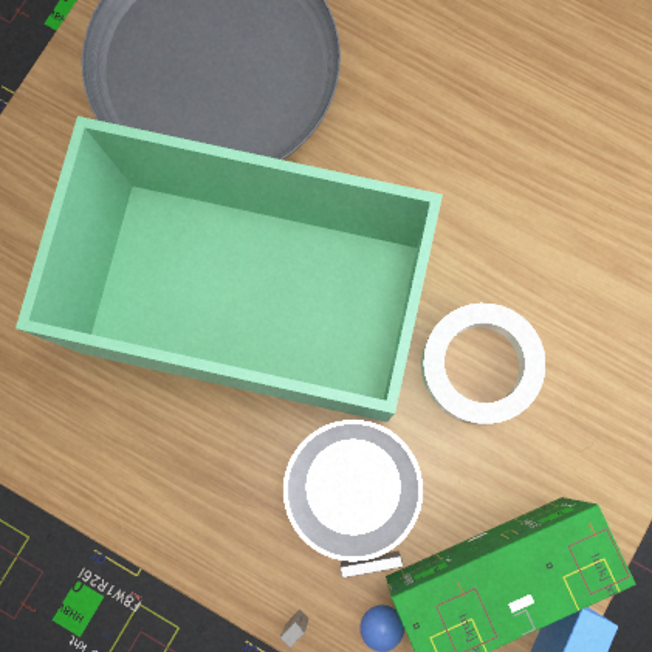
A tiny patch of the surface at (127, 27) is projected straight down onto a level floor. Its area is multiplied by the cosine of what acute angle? 0°.
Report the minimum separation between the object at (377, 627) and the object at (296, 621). 4.7 centimeters.
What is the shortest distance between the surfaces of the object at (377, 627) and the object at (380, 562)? 3.2 centimeters.
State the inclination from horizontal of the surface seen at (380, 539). 79°.
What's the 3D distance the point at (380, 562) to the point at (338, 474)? 9.1 centimeters.
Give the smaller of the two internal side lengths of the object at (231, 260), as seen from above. 16.5 centimeters.
